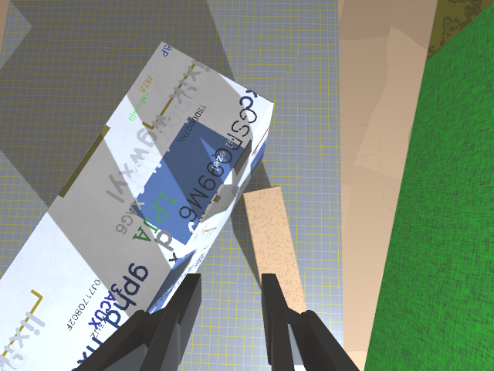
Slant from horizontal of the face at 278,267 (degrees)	0
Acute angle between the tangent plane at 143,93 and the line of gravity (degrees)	90
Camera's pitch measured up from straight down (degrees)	7
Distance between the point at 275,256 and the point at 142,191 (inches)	5
